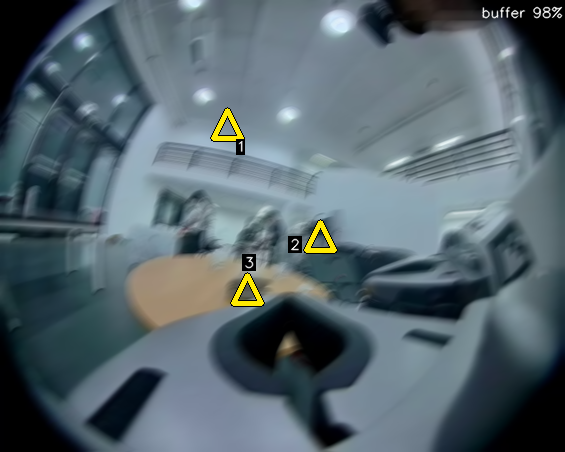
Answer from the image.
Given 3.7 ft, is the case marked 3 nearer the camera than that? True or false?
true
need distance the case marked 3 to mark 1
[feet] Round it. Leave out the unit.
18
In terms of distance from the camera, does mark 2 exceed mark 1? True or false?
false
